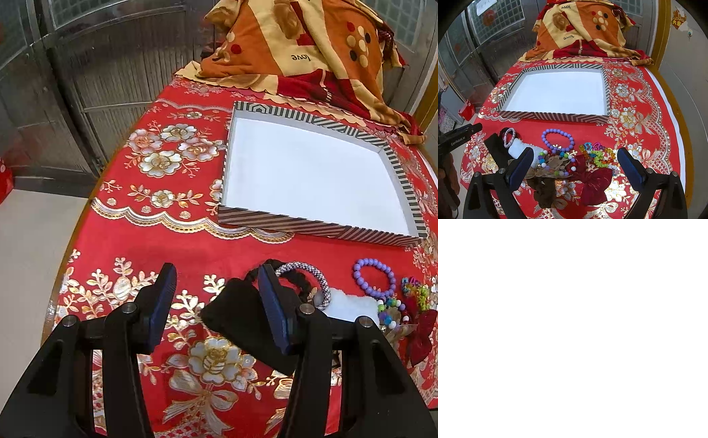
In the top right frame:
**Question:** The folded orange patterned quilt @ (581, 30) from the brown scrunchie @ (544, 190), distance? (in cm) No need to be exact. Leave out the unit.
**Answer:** 67

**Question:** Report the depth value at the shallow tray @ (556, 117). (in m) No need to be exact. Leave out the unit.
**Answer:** 0.25

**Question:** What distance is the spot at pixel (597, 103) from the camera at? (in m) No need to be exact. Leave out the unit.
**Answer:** 0.28

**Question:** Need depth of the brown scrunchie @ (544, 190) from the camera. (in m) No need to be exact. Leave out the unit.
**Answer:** 0.16

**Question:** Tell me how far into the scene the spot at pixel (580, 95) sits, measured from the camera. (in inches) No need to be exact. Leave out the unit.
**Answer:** 12

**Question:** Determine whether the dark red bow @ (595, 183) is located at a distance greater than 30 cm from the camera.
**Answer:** no

